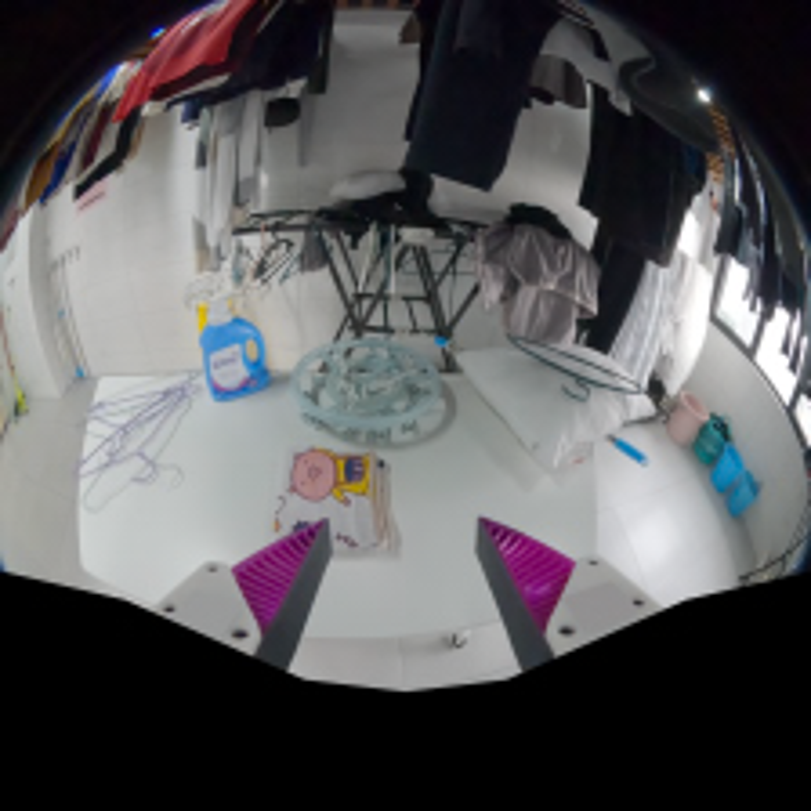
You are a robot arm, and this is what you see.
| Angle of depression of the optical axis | 38° |
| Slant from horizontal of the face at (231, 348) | 86° |
